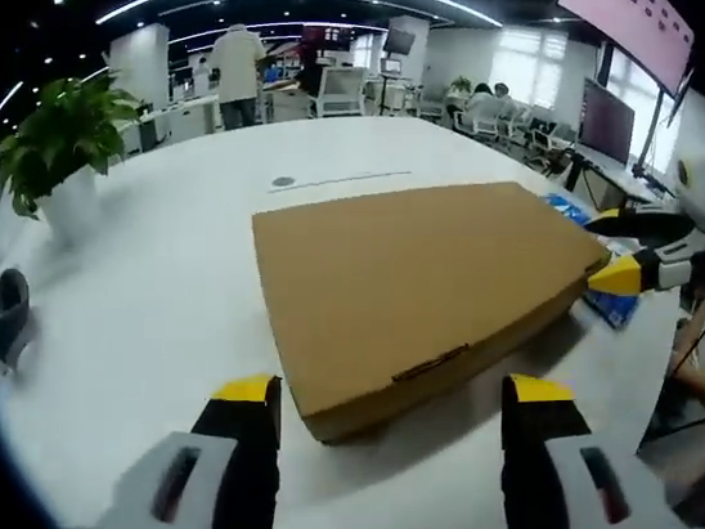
the point at (308, 324) vs the broad white table at pixel (152, 268) nearer:
The point at (308, 324)
the point at (331, 236) to the broad white table at pixel (152, 268) dist:
10.7 inches
distant one of the point at (158, 189), the point at (475, 113):
The point at (475, 113)
spatial distance the point at (254, 148) to the point at (475, 113):
123.1 inches
front-most of the point at (254, 148), the point at (416, 204):
The point at (416, 204)
the point at (331, 236) distance to camera:
6.6 inches
